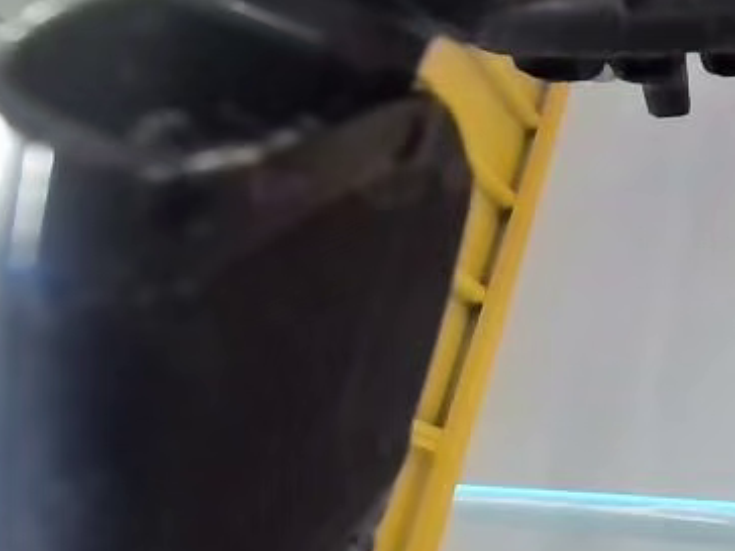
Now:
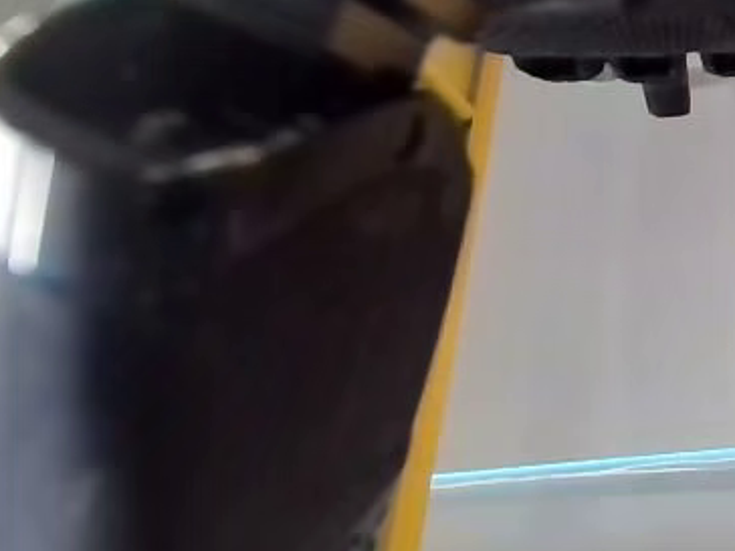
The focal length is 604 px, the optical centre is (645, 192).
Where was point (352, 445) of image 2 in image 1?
on the gripper
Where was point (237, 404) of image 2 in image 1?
on the gripper
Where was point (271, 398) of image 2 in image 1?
on the gripper
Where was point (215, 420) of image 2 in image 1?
on the gripper
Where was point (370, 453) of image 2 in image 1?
on the gripper
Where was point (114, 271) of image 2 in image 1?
on the gripper
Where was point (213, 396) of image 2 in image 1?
on the gripper
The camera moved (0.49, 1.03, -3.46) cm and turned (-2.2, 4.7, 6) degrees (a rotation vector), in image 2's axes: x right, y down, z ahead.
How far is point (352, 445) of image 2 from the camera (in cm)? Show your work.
Match in image 1: it moves with the camera, so can't triangulate
Depth by eye: about 6.9 cm
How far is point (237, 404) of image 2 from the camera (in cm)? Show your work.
Match in image 1: it moves with the camera, so can't triangulate
Depth by eye: about 5.2 cm
